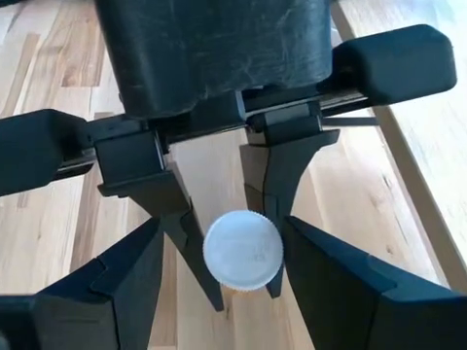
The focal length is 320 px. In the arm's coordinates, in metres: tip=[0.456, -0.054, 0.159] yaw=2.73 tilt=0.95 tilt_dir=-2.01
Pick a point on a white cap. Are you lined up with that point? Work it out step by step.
White cap: pixel (241, 249)
Spot straight below the gripper: (227, 228)
Error right in the picture ≈ 0.004 m
Error up in the picture ≈ -0.009 m
Picture right, in the arm's axes = (cos(yaw), sin(yaw)) = (cos(2.73), sin(2.73)) = (-0.916, 0.400)
Picture up, in the arm's axes = (-sin(yaw), cos(yaw)) = (-0.400, -0.916)
Move = error right × picture right + error up × picture up = 0.004 × (-0.916, 0.400) + (-0.009) × (-0.400, -0.916) = (0.000, 0.010) m
Goal = tip + move = (0.456, -0.054) + (0.000, 0.010) = (0.456, -0.044) m
Length of the move = √(0.000² + 0.010²) = 0.010 m
Lined up (within 0.02 m)? 0.010 < 0.02, so yes
